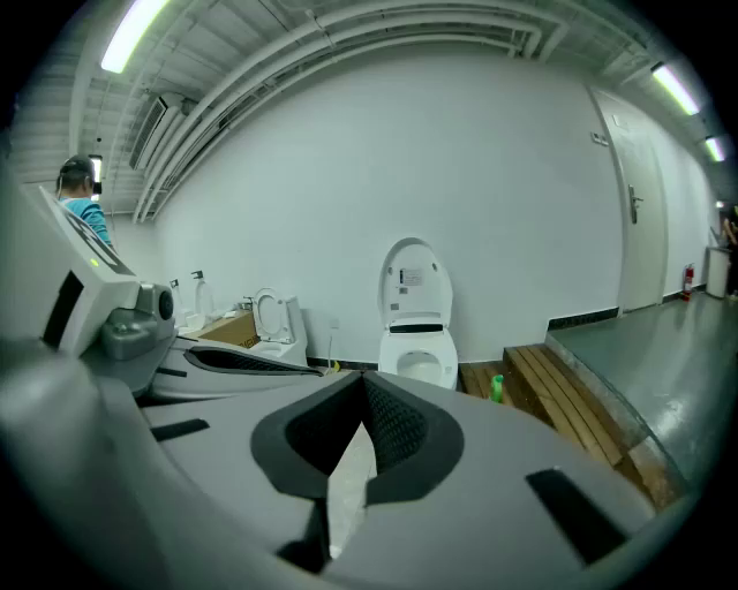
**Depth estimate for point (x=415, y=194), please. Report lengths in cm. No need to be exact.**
The depth is 97 cm.

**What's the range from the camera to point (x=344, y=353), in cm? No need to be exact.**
Point (x=344, y=353) sits about 138 cm away.

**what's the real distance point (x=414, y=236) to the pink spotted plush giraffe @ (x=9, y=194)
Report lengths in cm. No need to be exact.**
I can't spot any pink spotted plush giraffe.

